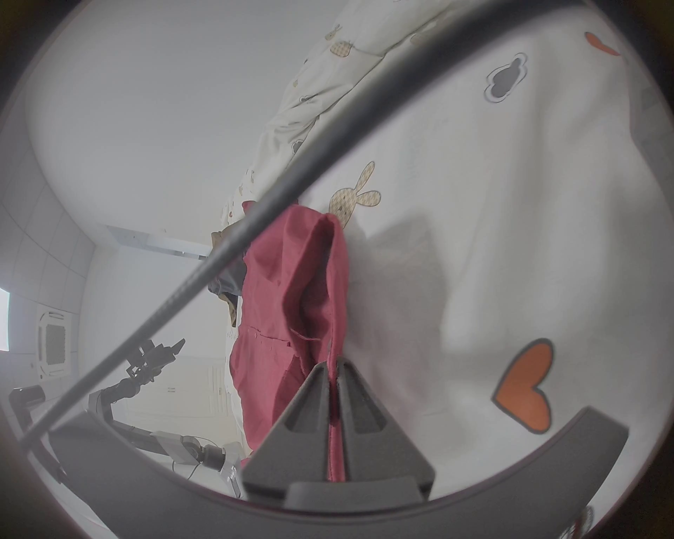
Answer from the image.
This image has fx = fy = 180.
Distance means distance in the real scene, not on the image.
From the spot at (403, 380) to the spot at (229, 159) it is 1357 mm.
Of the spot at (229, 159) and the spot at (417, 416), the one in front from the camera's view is the spot at (417, 416).
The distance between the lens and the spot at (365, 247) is 155 mm.
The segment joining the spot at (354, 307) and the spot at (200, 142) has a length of 1307 mm.
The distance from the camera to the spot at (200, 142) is 785 mm.
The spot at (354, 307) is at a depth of 153 mm.
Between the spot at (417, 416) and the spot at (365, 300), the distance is 89 mm.
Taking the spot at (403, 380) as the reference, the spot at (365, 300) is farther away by 43 mm.
